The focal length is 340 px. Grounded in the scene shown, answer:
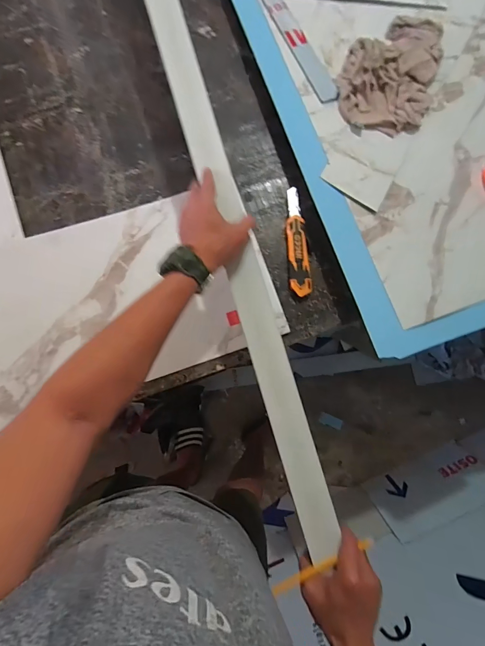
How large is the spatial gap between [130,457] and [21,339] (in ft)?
2.934

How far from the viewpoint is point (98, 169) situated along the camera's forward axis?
625mm

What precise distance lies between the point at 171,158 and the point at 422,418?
1397mm

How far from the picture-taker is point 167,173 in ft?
2.080

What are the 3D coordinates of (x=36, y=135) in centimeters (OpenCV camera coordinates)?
(-38.1, -34.7, 63.0)

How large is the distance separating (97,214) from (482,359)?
1.487 meters

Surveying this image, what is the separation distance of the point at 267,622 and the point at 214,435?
3.463 ft

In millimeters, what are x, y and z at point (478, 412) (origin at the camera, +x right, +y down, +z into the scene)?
(938, 356, 1356)

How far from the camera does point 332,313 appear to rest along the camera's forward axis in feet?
1.961

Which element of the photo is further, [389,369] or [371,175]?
[389,369]

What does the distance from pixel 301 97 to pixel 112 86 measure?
0.363 m

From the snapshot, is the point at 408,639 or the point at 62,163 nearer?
the point at 62,163

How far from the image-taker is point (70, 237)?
0.598m

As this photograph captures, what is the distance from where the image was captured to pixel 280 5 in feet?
2.293

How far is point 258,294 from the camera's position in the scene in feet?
1.633

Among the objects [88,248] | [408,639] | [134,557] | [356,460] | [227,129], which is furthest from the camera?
[356,460]

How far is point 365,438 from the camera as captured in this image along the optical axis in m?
1.363

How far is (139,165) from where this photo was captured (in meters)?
0.628

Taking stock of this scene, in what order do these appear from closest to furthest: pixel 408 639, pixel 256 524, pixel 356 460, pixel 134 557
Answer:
1. pixel 134 557
2. pixel 256 524
3. pixel 408 639
4. pixel 356 460

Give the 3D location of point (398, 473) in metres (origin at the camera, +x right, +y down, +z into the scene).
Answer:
(0.597, 0.579, 1.309)

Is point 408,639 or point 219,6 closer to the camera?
point 219,6

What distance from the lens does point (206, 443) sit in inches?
52.76

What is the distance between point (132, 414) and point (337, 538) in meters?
1.059
